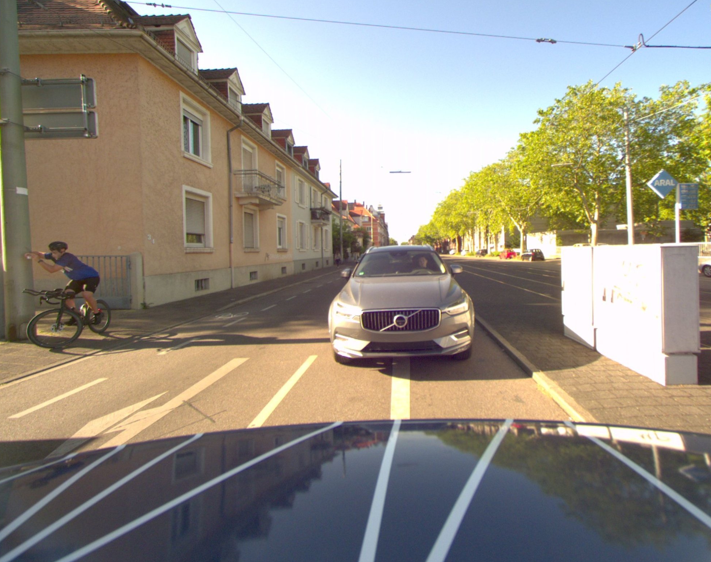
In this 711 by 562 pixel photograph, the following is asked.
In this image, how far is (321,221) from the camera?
27.1 meters

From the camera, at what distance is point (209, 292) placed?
1329cm

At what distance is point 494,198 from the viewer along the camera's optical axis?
4406 cm

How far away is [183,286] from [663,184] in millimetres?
29547

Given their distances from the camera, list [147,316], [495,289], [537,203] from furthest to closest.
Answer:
1. [537,203]
2. [495,289]
3. [147,316]

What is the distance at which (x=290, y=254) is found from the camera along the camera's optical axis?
22.1 m

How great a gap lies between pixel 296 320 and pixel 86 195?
7000mm

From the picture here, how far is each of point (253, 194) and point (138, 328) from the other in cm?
789

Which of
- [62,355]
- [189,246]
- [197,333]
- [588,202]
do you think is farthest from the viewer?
[588,202]

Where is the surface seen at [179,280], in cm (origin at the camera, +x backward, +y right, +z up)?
(-1162, -558, 6)

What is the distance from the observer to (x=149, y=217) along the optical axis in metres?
10.3

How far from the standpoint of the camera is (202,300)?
40.8ft

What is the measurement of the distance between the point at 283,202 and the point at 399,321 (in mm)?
18523

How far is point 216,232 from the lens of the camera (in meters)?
13.8

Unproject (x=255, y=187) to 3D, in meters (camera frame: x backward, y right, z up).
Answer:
(-17.14, -4.91, 4.74)

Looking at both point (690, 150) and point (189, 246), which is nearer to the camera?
point (189, 246)

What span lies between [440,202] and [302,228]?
58.0m

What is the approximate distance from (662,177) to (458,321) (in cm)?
2745

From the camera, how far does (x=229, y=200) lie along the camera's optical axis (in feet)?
47.2

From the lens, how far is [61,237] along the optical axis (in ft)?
34.0

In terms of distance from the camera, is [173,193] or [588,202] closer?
[173,193]

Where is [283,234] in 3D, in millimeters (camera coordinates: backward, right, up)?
(-21519, -4366, 2998)

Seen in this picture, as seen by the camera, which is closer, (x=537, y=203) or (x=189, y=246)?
(x=189, y=246)
